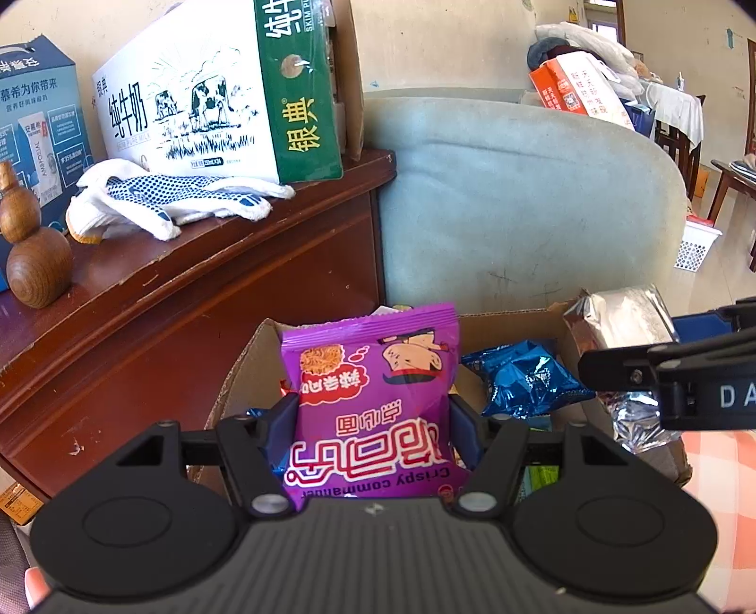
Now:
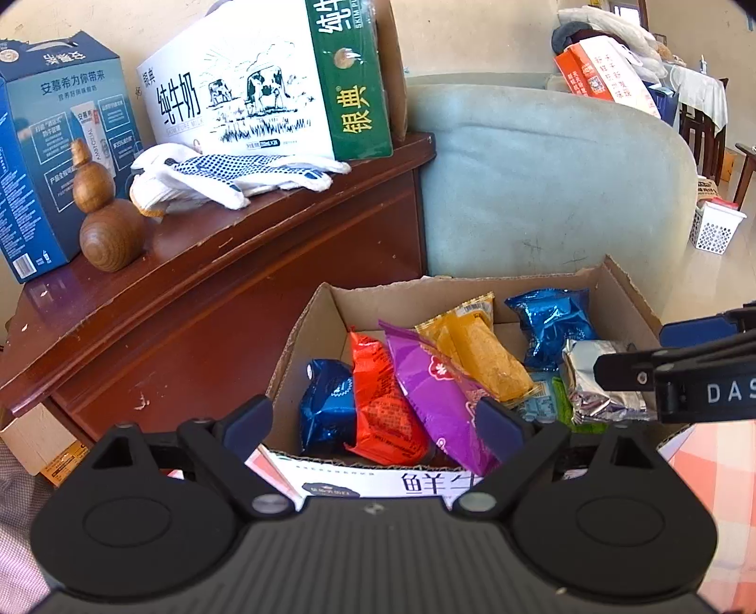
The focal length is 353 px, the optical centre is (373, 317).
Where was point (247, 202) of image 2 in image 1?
[177, 232]
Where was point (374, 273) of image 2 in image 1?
[325, 305]
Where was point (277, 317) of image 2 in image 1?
[215, 357]
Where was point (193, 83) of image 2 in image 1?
[141, 94]
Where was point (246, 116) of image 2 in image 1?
[190, 131]
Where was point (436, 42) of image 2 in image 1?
[408, 55]
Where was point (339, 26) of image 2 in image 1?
[288, 30]
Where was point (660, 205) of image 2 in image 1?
[645, 233]
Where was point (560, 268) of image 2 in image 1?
[530, 301]
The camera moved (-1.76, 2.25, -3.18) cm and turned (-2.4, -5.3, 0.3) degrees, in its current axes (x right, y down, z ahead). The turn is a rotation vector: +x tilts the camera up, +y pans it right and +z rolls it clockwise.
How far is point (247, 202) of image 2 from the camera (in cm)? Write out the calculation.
In image 1: (177, 232)
Lens distortion: too large to triangulate
Estimated depth ≈ 25.0 cm
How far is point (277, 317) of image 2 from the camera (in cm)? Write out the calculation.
In image 1: (215, 357)
Lens distortion: too large to triangulate
Estimated depth ≈ 31.4 cm
